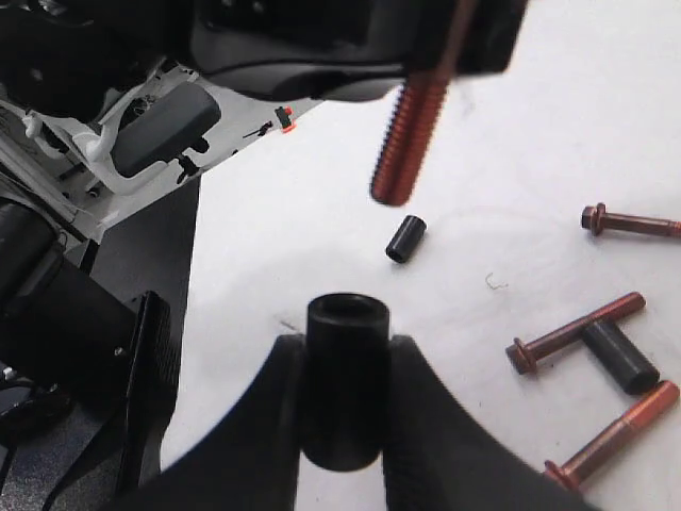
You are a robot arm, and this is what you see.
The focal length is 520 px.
**How long would a straight line from the surface at 634,99 to the black sleeve @ 345,374 be in centimeters? Roughly is fine.**
About 37 cm.

**Depth estimate for the surface at 369,426, please. Report lengths in centimeters. Roughly is fine.**
About 11 cm.

**the black sleeve @ 345,374 vs the surface at 181,378, which is further away**
The surface at 181,378.

**How far away from the viewer does the surface at 634,99 sit in centimeters? Roughly is fine.**
About 38 cm.

**Based on this photo, what's the distance between the surface at 181,378 and the surface at 254,135 in centimeters? Roughly is fine.**
About 217 cm.

